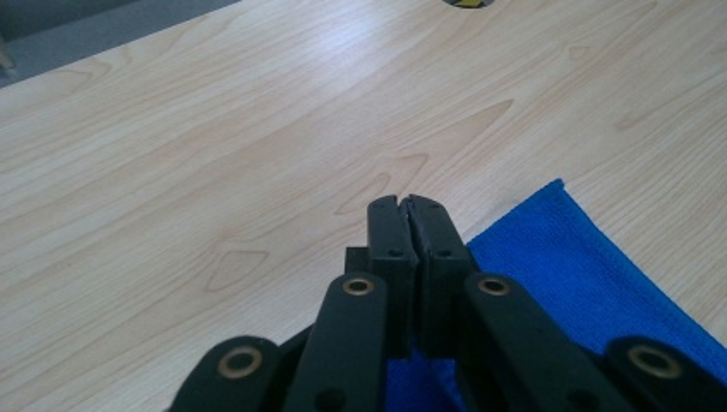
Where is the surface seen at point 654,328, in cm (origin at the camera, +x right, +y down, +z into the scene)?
(12.5, 5.3, 15.9)

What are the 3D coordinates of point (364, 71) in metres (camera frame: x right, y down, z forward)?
(0.000, -0.087, 0.239)

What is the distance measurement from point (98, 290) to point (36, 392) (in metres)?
0.04

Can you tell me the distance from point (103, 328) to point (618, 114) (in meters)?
0.29

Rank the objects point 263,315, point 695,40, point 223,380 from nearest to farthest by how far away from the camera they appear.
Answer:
point 223,380 → point 263,315 → point 695,40

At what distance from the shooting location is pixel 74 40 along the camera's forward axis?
43.83 inches

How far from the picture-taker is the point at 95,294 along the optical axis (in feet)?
0.53

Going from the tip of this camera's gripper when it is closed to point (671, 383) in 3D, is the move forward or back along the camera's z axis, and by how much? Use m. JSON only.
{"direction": "back", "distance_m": 0.061}

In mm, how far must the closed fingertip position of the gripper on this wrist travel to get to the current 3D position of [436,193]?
86

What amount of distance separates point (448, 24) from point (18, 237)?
0.926ft

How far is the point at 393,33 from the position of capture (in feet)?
0.85

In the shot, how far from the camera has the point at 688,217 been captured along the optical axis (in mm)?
191

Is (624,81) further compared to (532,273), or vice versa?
(624,81)

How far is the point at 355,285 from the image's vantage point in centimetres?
7.6

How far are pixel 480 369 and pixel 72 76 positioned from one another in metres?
0.28

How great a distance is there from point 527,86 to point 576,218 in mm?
100

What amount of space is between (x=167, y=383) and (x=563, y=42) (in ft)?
1.01

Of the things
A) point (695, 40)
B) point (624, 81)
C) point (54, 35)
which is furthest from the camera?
point (54, 35)

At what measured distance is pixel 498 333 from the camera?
60 mm

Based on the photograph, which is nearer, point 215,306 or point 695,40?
point 215,306

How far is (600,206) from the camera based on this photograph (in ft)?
0.63

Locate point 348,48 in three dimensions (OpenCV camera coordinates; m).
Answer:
(-0.010, -0.105, 0.249)

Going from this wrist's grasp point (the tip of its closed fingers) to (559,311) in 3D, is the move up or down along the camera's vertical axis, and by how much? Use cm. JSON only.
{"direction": "down", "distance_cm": 3.9}

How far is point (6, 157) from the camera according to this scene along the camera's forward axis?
19.8 centimetres

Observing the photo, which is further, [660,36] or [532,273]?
[660,36]

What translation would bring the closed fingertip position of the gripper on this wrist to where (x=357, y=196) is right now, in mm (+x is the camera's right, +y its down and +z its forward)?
(-13, -12, 78)

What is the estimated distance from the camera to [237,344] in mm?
62
